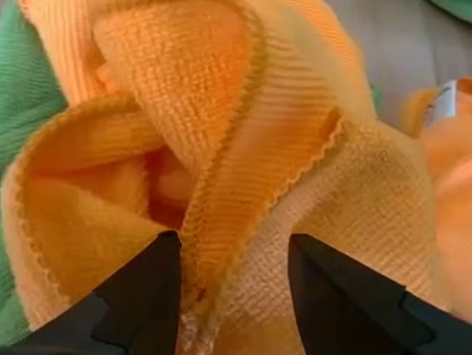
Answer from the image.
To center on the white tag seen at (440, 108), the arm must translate right.
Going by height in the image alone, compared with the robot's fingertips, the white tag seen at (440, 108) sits higher.
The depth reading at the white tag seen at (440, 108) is 9.2 inches.
